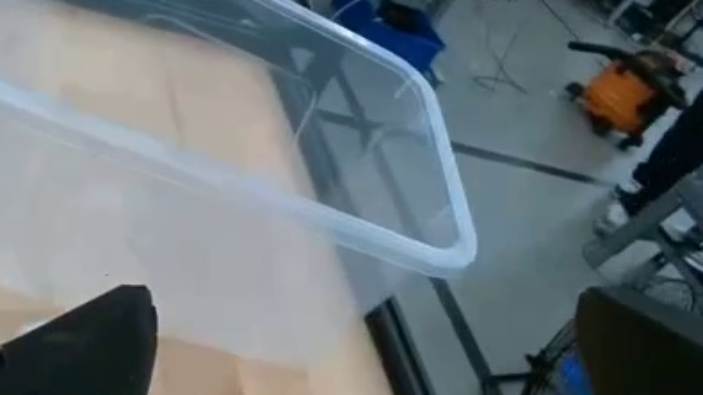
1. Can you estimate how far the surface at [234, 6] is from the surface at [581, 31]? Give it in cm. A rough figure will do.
Just about 520 centimeters.
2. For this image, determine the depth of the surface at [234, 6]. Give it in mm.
352 millimeters.
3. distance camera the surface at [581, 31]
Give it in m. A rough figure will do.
4.98 meters, roughly.
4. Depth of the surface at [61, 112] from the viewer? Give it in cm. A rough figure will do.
20 centimeters or so.
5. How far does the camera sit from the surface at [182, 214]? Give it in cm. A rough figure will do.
Its depth is about 25 centimeters.
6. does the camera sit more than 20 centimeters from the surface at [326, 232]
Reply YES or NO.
YES.
